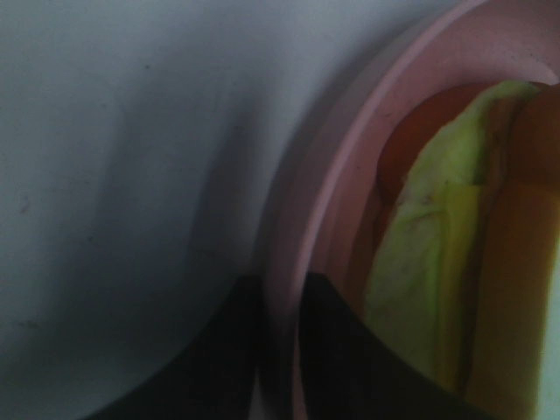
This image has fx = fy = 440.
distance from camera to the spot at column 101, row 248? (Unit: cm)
about 10.4 cm
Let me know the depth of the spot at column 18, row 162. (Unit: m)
about 0.094 m
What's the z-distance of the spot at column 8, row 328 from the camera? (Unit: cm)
about 9.5 cm
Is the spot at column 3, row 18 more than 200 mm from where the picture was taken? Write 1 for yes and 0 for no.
0
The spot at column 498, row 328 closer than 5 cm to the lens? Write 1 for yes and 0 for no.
0
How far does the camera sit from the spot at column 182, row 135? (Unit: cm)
about 11.2 cm
